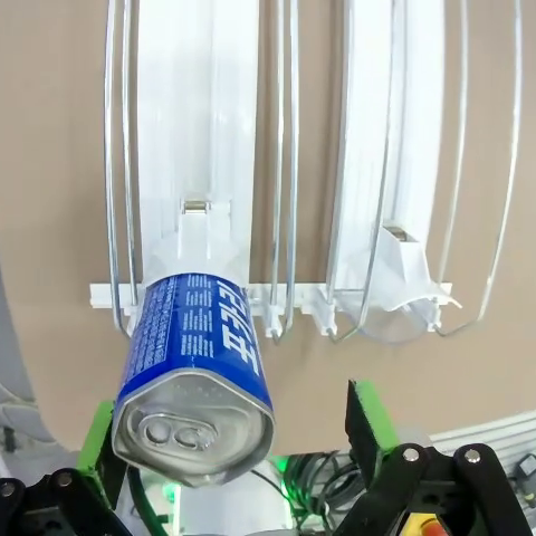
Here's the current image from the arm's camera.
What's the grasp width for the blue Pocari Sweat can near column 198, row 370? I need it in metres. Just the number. 0.049
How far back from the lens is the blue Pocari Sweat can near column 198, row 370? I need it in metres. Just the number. 0.115
